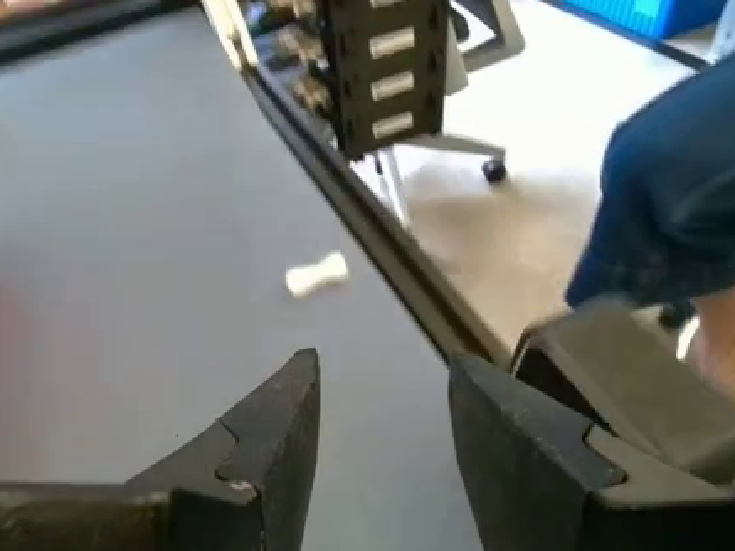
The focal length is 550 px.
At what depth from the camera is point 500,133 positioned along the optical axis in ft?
5.77

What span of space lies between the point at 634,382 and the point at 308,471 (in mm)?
72

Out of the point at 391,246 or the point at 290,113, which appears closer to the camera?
the point at 391,246

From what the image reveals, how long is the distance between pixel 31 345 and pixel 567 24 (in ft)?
8.21

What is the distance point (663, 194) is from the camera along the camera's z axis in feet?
1.82

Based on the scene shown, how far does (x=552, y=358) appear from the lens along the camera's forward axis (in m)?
0.13

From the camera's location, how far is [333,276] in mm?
221

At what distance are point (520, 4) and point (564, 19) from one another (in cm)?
23.1

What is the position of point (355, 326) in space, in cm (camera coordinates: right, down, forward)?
(-0.5, 1.9, 20.4)

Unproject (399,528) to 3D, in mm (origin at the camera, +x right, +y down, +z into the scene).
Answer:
(9, 71, 153)

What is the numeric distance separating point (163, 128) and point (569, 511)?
307mm

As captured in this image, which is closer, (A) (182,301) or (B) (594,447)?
(B) (594,447)

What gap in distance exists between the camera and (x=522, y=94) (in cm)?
191.3

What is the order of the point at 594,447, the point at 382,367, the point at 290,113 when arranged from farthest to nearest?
the point at 290,113, the point at 382,367, the point at 594,447

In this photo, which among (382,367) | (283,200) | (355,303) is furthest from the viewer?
(283,200)

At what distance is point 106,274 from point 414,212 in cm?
132.5

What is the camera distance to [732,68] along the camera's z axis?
542mm

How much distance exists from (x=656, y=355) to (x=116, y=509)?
11.9 centimetres

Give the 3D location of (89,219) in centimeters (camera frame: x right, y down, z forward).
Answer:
(-13.7, -2.8, 25.7)

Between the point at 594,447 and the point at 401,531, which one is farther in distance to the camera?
the point at 401,531

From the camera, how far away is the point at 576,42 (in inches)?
84.99

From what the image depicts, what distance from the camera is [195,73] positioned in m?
0.36

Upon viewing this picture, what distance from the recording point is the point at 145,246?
241 millimetres
